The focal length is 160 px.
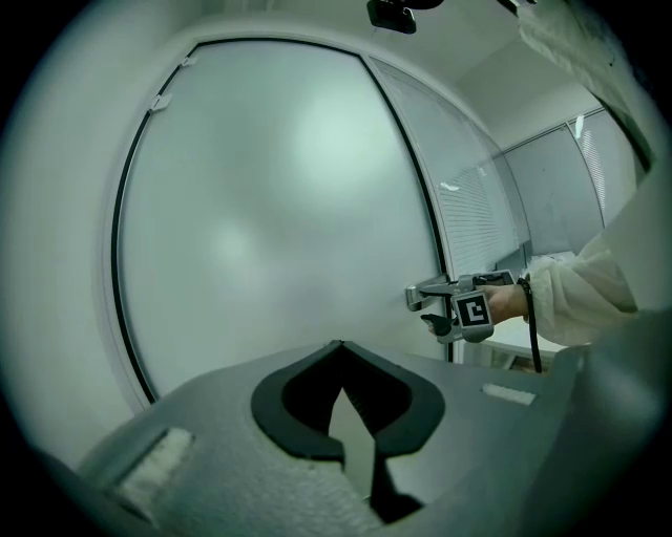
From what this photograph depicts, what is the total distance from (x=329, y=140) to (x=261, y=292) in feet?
1.378

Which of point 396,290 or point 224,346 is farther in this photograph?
point 396,290

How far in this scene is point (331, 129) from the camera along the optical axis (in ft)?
1.215

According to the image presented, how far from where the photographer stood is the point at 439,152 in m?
0.561

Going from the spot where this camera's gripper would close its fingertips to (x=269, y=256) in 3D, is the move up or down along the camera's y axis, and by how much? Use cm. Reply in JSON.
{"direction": "up", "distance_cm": 7.2}

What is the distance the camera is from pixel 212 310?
0.250m

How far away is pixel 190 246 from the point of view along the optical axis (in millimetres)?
241

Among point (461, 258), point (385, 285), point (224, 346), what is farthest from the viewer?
point (461, 258)

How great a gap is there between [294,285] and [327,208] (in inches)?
7.36

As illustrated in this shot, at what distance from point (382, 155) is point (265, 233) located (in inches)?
16.70

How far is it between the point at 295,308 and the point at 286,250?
120 millimetres

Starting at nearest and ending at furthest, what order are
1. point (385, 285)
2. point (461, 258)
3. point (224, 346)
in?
point (224, 346) → point (385, 285) → point (461, 258)

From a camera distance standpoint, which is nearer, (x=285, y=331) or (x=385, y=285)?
(x=285, y=331)

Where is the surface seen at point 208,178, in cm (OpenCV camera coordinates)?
(-27.1, -18.4, 25.6)

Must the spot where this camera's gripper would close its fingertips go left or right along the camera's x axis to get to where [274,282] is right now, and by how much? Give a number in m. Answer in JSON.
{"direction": "left", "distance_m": 0.130}

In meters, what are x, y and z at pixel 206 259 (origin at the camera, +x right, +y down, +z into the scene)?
(-0.248, -0.011, 0.252)

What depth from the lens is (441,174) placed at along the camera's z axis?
1.764 feet

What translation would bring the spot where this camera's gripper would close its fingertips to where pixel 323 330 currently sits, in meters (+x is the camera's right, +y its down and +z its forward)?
(-0.035, 0.088, 0.216)

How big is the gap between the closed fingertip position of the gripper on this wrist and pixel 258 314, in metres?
0.238

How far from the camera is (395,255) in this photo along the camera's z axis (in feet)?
1.349

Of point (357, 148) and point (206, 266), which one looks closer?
point (206, 266)

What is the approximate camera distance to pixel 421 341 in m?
0.431

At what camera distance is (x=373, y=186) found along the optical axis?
403 millimetres

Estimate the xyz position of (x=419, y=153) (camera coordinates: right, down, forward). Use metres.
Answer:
(0.308, -0.418, 0.479)

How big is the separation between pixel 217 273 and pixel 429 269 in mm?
559

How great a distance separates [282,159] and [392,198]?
30.8 centimetres

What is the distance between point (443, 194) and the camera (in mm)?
523
